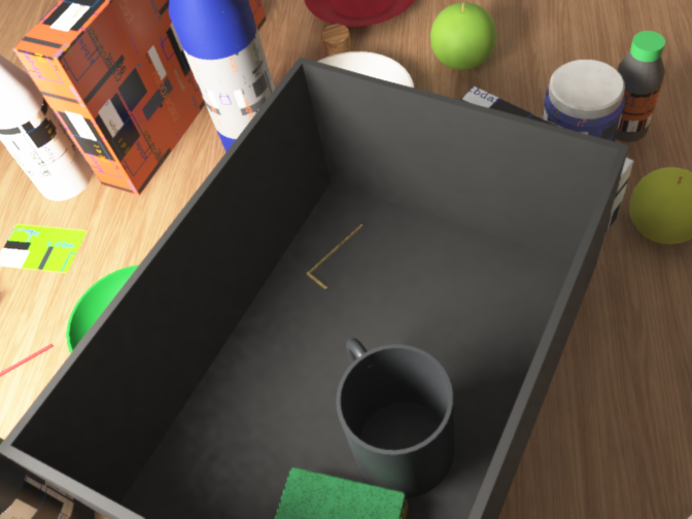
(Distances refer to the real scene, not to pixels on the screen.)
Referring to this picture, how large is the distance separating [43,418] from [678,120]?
685 mm

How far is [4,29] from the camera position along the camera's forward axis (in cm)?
102.6

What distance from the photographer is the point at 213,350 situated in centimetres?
67.7

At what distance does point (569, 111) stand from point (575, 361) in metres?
0.234

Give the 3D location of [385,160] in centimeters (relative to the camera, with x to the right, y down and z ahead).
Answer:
(3.9, -9.8, 70.6)

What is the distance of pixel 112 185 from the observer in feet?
2.704

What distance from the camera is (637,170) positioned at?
2.435 ft

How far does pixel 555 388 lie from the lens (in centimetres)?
62.3

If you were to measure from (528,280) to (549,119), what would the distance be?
0.525 ft

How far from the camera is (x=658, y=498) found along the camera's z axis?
0.560 m

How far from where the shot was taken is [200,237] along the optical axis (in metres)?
0.596

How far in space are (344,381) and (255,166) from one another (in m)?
0.216

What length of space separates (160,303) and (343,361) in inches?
7.06

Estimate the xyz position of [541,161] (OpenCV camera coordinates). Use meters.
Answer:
(0.165, -0.083, 0.599)

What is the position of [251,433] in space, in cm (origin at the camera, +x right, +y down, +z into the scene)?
(-8.3, 15.3, 63.8)

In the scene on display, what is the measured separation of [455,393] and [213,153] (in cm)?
40.5

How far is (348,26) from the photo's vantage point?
90.8cm

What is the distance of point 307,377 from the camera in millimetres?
661
